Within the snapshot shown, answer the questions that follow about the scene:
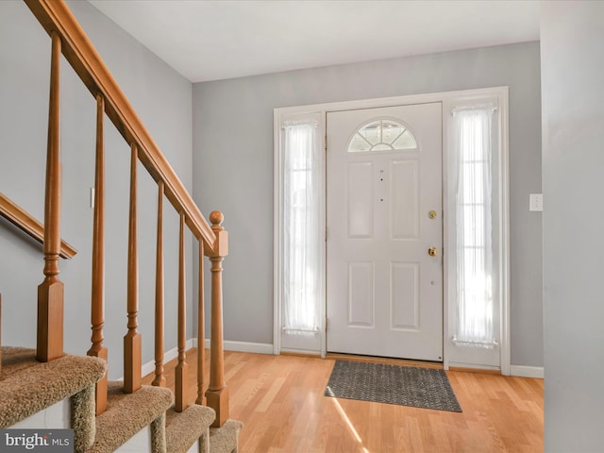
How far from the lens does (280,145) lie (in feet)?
9.98

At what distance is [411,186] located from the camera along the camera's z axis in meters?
2.80

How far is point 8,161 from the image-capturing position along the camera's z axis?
1636 mm

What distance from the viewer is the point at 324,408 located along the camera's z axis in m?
2.11

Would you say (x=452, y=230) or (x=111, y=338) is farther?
(x=452, y=230)

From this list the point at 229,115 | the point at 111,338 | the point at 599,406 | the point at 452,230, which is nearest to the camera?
the point at 599,406

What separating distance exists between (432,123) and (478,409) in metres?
2.12

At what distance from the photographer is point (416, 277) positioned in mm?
2795

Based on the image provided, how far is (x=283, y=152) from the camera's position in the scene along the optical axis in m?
3.04

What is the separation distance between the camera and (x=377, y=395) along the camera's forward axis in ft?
7.39

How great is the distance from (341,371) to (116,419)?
2019mm

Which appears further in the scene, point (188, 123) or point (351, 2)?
point (188, 123)

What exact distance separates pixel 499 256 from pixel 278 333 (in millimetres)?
1966

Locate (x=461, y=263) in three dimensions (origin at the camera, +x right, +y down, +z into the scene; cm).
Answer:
(128, 30, 268)

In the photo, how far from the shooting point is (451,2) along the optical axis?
214 centimetres

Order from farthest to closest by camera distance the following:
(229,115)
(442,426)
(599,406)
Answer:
1. (229,115)
2. (442,426)
3. (599,406)

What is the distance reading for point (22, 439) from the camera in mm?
692

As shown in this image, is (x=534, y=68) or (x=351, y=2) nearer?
(x=351, y=2)

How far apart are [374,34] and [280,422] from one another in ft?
8.93

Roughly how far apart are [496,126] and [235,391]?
281cm

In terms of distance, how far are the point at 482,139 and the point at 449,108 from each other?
36cm

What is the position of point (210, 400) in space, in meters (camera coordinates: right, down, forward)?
(-0.42, 0.81, 1.54)

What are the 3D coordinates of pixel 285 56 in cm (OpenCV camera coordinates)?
(-14, -143, 280)
